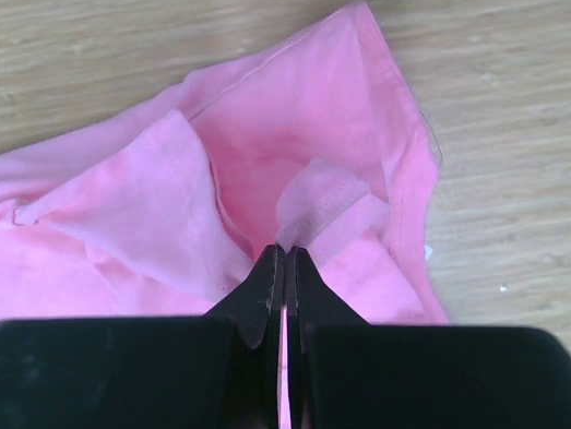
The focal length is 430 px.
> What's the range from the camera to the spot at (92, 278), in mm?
293 mm
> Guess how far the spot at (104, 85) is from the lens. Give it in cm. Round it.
27 cm
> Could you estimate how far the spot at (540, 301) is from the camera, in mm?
287 mm
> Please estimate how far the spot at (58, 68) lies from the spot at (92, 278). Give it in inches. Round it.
5 in
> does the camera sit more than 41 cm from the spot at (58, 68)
No
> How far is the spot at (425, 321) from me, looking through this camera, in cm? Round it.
29 cm
